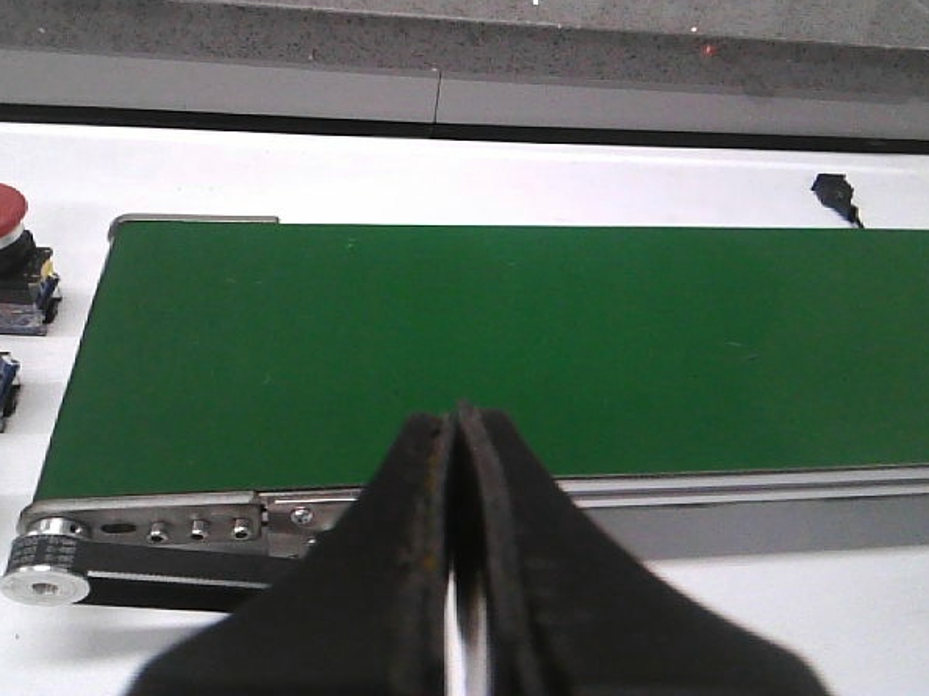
From the tips of the fingers, how far forward along the approach axis is the green conveyor belt? Reply in plain English.
=> Along the tool axis, the green conveyor belt sits beyond the tool tip by 20.0 cm.
The green conveyor belt, left of the hand or right of it? Reply in plain English.
=> With the gripper as reference, the green conveyor belt sits to the left.
